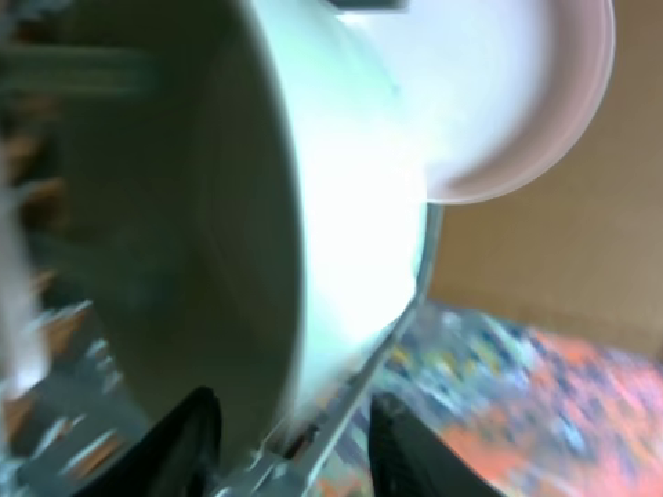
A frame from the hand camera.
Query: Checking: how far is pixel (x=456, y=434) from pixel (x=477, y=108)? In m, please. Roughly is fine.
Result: 0.82 m.
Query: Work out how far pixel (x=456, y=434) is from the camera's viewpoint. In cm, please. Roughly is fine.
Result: 97 cm.
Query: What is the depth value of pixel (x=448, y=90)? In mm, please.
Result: 328 mm.
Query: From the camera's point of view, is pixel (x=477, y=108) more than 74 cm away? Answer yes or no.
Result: No.
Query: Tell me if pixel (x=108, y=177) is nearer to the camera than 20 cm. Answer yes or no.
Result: Yes.
